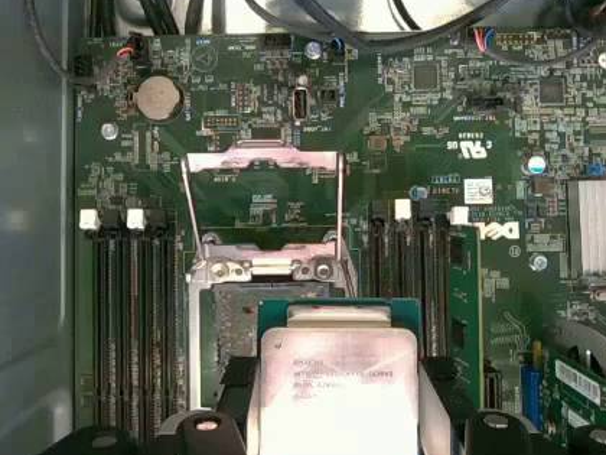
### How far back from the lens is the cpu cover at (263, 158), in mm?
Looks like 262 mm.

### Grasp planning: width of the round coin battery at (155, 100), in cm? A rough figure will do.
Maybe 2 cm.

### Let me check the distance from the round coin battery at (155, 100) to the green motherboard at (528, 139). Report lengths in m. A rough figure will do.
Estimated: 0.17 m.

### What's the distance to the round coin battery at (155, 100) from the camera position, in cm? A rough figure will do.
It's 26 cm away.

